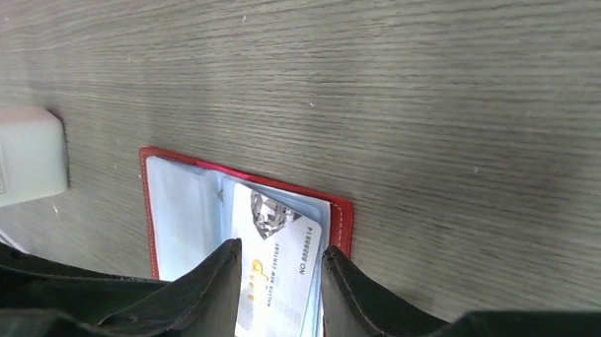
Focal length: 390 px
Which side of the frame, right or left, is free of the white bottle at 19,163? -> right
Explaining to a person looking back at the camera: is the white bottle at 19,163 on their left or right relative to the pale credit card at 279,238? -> right
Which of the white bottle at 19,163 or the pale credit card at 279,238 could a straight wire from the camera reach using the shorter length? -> the pale credit card
